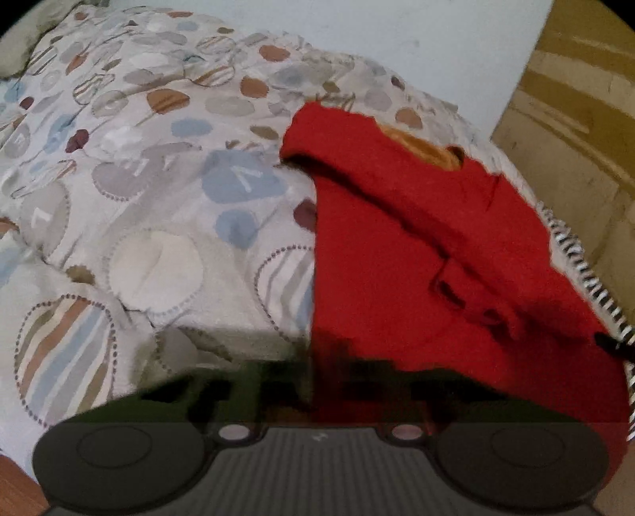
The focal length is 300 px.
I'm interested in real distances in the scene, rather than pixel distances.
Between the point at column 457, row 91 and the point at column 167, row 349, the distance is 64.8 inches.
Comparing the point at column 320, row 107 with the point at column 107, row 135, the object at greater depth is the point at column 320, row 107.
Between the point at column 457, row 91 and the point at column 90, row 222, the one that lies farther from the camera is the point at column 457, row 91.
